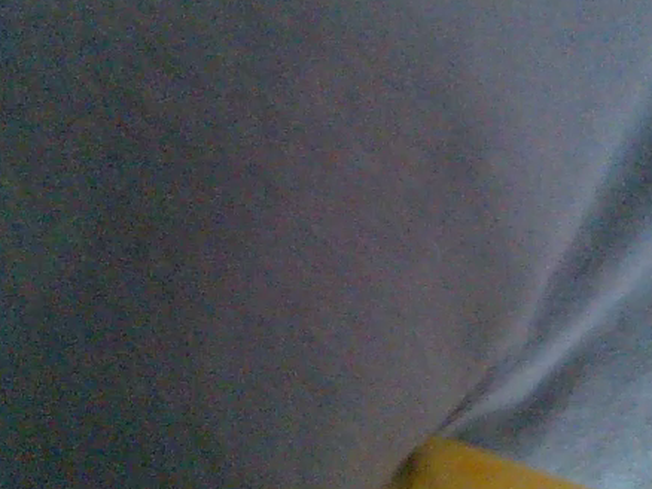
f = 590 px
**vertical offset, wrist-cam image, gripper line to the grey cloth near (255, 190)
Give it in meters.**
0.047 up

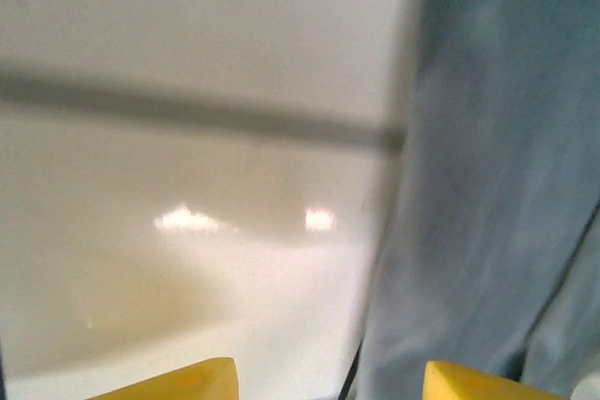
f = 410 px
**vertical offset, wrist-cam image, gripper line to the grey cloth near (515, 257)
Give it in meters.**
0.001 up

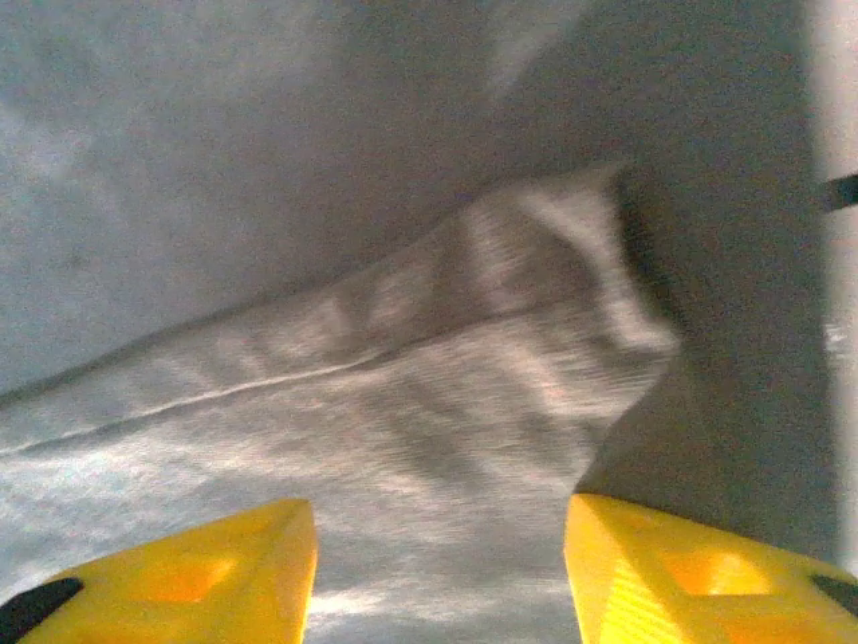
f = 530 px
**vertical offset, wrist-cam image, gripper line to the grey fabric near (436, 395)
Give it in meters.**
0.020 up

